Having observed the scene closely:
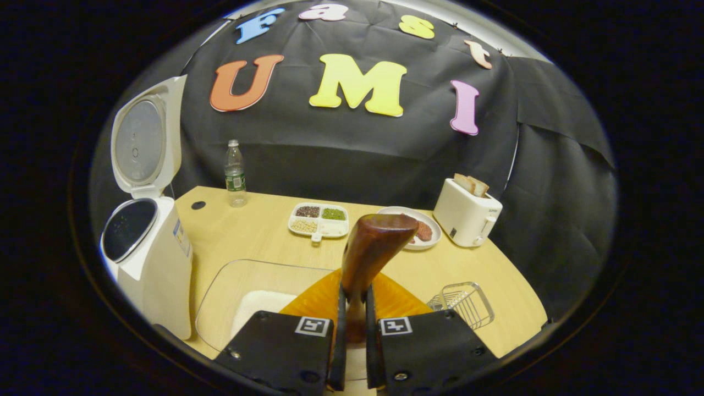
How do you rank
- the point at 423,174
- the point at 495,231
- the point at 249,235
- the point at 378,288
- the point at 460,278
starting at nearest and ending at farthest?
the point at 378,288 < the point at 460,278 < the point at 249,235 < the point at 423,174 < the point at 495,231

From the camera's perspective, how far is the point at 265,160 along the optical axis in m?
0.580

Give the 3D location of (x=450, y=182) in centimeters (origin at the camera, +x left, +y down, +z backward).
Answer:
(-31.9, -7.1, -51.3)

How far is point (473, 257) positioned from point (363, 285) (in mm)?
454

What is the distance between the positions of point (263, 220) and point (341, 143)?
0.396 metres

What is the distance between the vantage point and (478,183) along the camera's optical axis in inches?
18.17

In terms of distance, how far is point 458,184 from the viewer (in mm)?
490

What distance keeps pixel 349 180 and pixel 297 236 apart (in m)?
0.346

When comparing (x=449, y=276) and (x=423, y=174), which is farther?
(x=423, y=174)

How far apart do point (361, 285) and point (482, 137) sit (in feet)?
3.069

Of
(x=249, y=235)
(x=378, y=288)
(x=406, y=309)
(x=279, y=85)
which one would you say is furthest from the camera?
(x=279, y=85)

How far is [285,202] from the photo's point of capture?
21.56 inches

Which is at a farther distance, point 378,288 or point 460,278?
point 460,278

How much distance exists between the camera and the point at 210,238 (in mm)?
310

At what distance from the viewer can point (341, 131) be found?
1.930ft

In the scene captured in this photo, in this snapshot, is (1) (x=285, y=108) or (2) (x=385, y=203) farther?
(2) (x=385, y=203)

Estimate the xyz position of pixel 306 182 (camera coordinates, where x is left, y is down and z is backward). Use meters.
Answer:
(0.181, -0.082, -0.644)

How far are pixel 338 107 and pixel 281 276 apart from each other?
614mm

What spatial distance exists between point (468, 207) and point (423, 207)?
1.175ft

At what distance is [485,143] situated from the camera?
25.79 inches

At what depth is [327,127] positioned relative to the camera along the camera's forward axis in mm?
575

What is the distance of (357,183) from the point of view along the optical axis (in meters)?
0.676

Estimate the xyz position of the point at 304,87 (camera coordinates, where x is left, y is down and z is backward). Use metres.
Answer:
(0.179, -0.473, -0.493)
